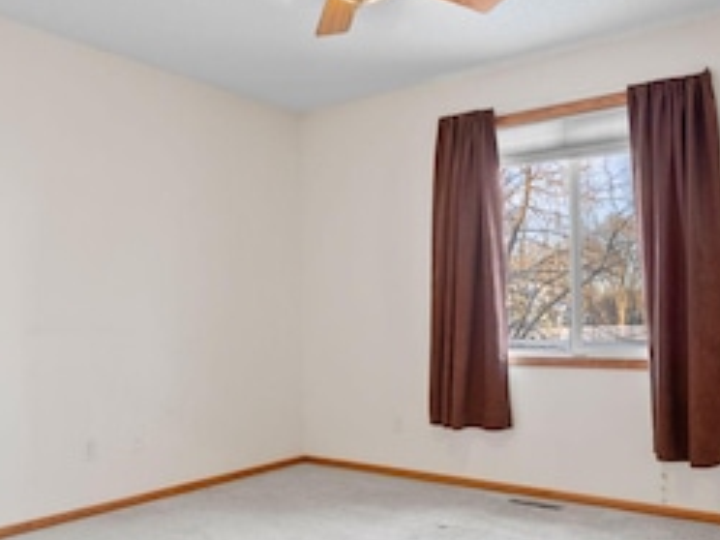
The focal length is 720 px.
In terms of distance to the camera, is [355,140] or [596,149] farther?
[355,140]

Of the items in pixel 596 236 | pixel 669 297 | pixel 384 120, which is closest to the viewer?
pixel 669 297

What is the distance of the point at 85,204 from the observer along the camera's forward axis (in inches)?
161

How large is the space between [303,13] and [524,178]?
1.70 meters

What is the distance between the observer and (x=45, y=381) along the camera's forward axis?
383 centimetres

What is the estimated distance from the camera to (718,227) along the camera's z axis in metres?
3.46

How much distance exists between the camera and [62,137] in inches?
158

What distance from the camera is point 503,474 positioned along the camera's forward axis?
13.9 ft

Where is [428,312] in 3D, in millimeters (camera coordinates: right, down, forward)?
(467, 298, 4693)

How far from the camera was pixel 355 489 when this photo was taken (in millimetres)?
4359

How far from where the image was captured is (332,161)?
207 inches

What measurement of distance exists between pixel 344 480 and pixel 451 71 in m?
2.70

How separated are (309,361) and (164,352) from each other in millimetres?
1227

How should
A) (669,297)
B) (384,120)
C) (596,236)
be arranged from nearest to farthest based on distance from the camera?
(669,297) → (596,236) → (384,120)

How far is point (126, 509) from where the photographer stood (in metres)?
4.00

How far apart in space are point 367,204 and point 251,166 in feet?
2.78

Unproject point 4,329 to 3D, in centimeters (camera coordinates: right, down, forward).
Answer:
(-178, 32, 369)

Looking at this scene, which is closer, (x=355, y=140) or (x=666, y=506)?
(x=666, y=506)

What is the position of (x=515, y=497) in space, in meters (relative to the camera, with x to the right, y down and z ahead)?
(0.92, 1.35, 4.05)

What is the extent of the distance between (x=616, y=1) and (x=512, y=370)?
6.78ft

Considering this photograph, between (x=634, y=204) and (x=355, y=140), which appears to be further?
(x=355, y=140)

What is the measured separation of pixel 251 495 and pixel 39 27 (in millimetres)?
2824

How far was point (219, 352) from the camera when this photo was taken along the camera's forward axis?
474cm
